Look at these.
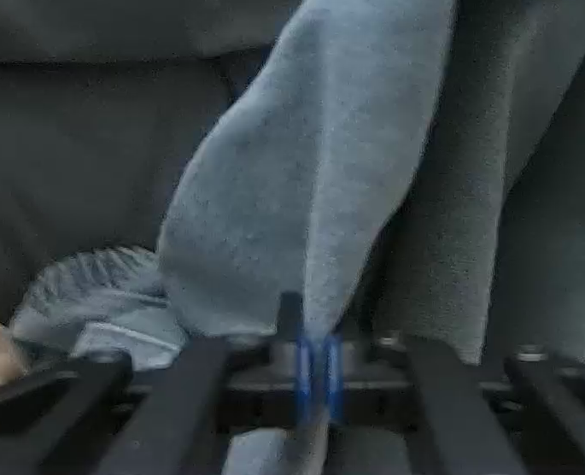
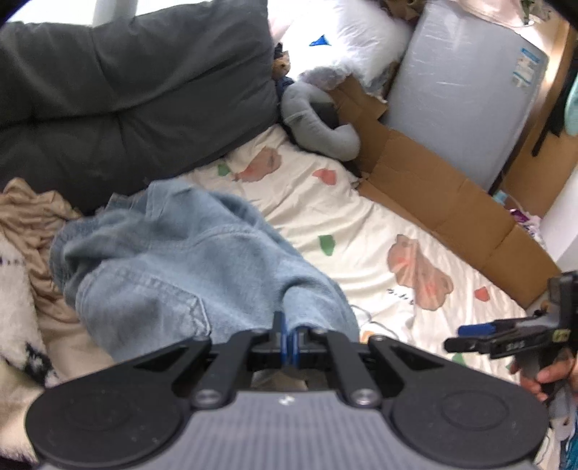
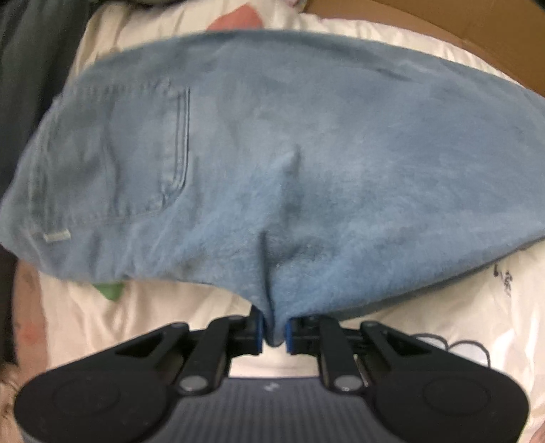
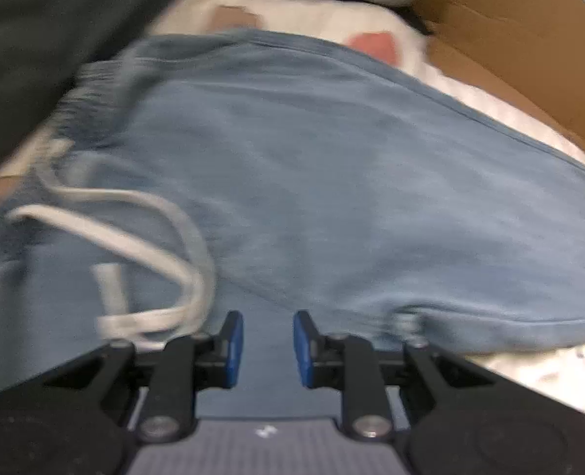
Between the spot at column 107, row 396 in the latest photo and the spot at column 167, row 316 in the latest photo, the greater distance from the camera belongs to the spot at column 167, row 316 in the latest photo.
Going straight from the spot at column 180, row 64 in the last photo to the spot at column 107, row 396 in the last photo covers 25 cm.
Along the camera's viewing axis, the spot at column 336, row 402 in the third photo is 5 cm out.
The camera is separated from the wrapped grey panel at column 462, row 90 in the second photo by 43 cm.
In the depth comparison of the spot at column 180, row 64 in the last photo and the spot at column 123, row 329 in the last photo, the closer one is the spot at column 123, row 329 in the last photo.
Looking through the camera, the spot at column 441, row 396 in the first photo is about 8 cm away.
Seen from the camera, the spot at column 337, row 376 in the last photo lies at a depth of 9 cm.
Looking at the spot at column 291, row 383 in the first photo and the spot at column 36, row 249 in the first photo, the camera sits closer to the spot at column 291, row 383 in the first photo.
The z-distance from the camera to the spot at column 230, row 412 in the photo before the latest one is 5 cm.
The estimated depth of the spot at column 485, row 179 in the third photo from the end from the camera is 51 cm.
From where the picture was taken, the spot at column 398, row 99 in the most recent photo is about 24 cm away.
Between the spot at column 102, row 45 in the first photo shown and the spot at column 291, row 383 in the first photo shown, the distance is 29 cm.
